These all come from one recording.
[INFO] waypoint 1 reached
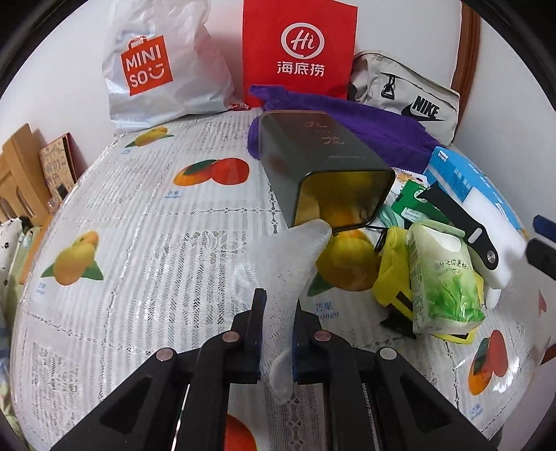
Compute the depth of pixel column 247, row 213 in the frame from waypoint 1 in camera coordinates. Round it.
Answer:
Approximately 18 centimeters.
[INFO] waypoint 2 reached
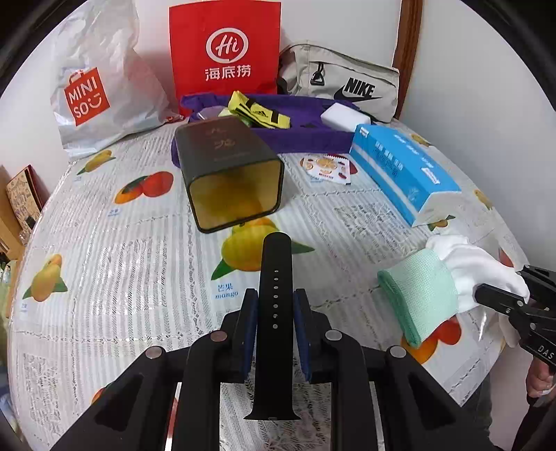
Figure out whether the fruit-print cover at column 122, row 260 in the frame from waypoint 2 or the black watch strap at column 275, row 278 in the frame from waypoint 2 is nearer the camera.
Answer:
The black watch strap is closer to the camera.
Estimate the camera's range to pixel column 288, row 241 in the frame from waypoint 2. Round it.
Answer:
Roughly 15 centimeters from the viewpoint.
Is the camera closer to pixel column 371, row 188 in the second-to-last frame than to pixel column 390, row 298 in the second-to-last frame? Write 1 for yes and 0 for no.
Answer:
0
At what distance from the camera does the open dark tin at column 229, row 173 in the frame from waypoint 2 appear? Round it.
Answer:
15 centimeters from the camera.
